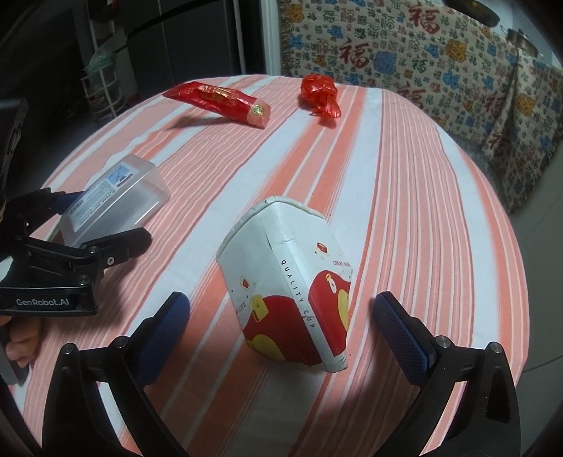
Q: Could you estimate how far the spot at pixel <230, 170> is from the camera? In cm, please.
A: 18.1 cm.
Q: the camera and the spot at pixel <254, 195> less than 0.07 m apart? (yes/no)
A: No.
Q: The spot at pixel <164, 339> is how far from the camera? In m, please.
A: 0.078 m.
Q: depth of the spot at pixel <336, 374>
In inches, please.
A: 3.4 in.
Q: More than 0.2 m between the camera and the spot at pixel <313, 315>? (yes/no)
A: No.
